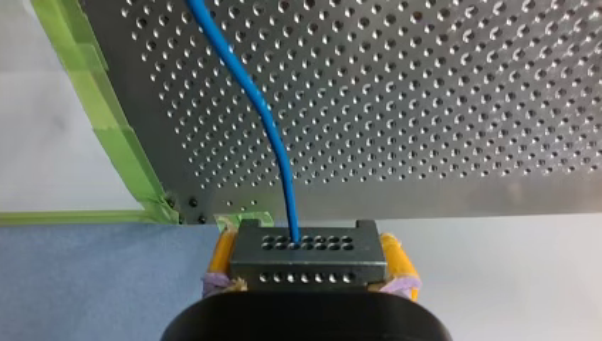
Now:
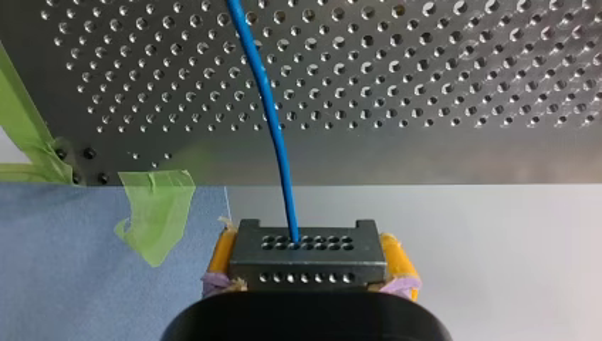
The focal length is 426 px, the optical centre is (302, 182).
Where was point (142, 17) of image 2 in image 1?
[243, 112]
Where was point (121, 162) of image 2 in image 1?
[217, 208]
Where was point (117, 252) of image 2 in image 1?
[202, 270]
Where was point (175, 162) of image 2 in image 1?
[259, 207]
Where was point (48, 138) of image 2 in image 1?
[161, 192]
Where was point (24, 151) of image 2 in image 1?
[140, 201]
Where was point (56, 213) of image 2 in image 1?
[154, 242]
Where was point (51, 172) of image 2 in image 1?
[161, 216]
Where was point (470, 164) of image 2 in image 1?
[498, 201]
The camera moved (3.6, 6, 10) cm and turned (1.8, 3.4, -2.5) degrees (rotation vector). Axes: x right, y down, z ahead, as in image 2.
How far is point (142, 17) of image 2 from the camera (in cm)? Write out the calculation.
Match in image 1: (243, 112)
Lens distortion: small
With the camera's turn undone = (243, 112) rotated by (-1.8, -3.4, 2.5) degrees = (220, 122)
Disparity in y = 122 - 17 = 105 px
Pixels from centre = 122 - 182 = -60 px
Depth = (focal length * move down - pixels from centre * move ahead) / disparity = (426 * 6 - (-60) * 10) / 105 = (2556 - (-600)) / 105 = 3156 / 105 = 30.1 cm
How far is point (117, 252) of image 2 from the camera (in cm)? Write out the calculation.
Match in image 1: (202, 270)
Lens distortion: small
With the camera's turn undone = (202, 270) rotated by (-1.8, -3.4, 2.5) degrees = (170, 280)
Disparity in x = 170 - 117 = 53 px
Pixels from centre = 170 - 302 = -132 px
Depth = (focal length * move right - pixels from centre * move ahead) / disparity = (426 * 3.6 - (-132) * 10) / 53 = (1533.6 - (-1320)) / 53 = 2853.6 / 53 = 53.8 cm
